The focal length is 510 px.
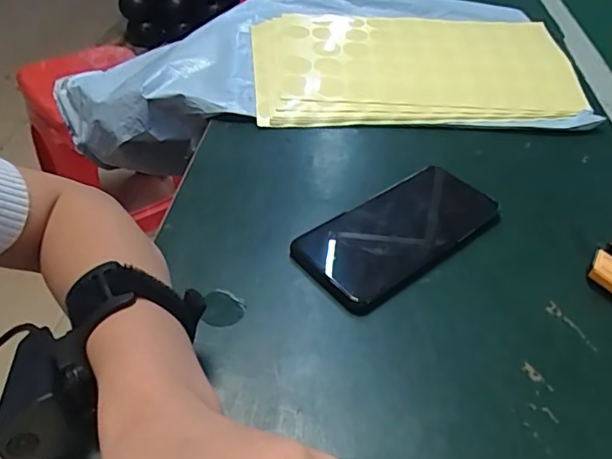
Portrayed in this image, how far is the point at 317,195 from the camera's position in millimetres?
402

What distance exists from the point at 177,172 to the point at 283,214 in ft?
0.67

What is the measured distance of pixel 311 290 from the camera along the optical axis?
33.0 cm

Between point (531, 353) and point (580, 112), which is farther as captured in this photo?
point (580, 112)

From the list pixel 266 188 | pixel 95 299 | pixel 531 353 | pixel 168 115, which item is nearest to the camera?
pixel 95 299

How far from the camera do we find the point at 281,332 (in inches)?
11.99

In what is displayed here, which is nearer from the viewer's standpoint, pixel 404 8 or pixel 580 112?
pixel 580 112

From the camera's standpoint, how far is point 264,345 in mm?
301

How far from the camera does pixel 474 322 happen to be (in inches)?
12.23

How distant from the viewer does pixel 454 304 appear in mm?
322

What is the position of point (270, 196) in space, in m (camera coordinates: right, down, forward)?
(-0.028, -0.026, 0.399)

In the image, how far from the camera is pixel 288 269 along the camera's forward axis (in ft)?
1.12

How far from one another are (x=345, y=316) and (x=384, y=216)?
0.09 meters

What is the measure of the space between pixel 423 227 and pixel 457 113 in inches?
7.24

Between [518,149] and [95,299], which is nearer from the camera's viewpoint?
[95,299]

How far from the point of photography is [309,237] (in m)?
0.35

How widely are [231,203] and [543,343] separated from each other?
0.24m

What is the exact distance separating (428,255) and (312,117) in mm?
198

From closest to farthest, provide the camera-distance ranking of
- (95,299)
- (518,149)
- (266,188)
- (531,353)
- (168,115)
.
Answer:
(95,299), (531,353), (266,188), (518,149), (168,115)

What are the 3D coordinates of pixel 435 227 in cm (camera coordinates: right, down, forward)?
(9.5, -0.2, 36.7)

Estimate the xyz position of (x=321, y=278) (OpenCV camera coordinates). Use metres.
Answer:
(0.010, 0.032, 0.331)

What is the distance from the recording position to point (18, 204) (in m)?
0.29

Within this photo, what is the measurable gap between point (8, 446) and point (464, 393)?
0.22m
